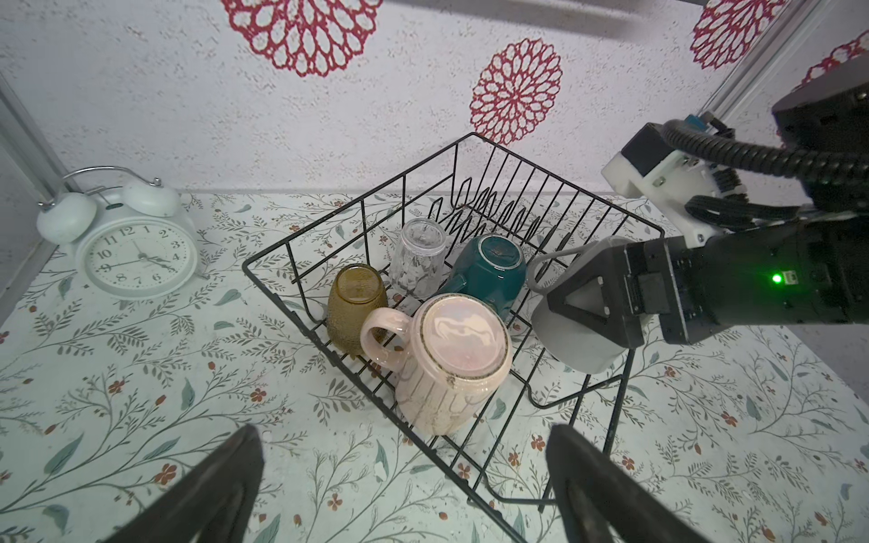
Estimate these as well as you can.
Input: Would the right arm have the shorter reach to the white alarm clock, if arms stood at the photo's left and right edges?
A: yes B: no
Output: B
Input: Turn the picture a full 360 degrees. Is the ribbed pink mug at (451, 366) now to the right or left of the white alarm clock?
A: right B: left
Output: A
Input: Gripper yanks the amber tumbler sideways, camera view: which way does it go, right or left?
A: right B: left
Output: A
